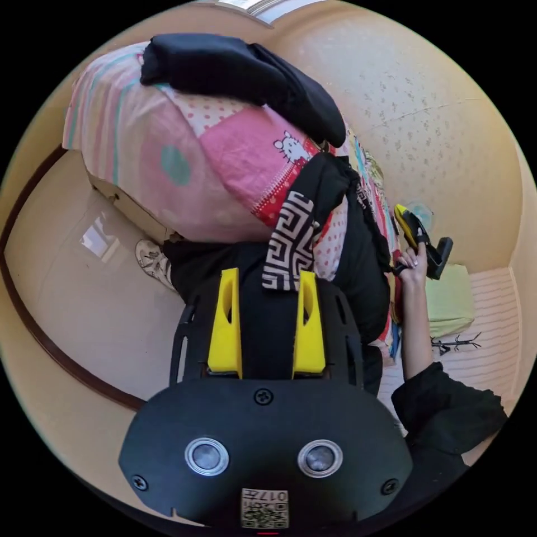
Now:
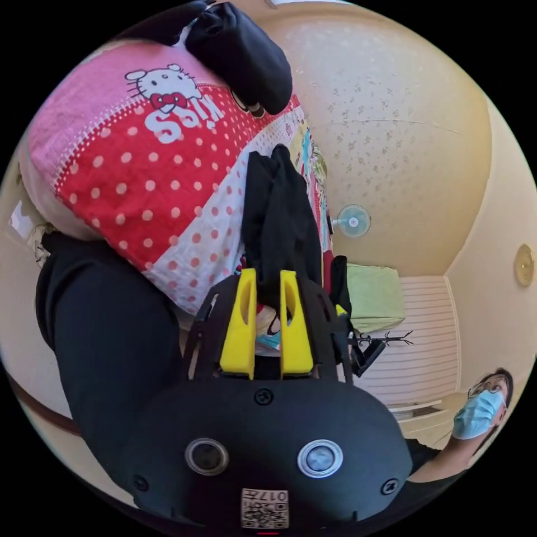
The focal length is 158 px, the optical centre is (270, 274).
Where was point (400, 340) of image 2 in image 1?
[469, 343]
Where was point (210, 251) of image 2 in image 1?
[334, 245]
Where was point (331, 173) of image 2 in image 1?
[388, 175]
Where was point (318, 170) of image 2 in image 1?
[374, 174]
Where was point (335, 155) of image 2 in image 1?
[386, 156]
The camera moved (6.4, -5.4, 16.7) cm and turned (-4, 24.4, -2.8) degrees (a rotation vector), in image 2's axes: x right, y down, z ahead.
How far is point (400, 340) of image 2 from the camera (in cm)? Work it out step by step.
Match in image 1: (469, 343)
Lens distortion: too large to triangulate
Estimated depth ~ 217.9 cm
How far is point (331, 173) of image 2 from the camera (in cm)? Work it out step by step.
Match in image 1: (388, 175)
Lens distortion: too large to triangulate
Estimated depth ~ 160.7 cm
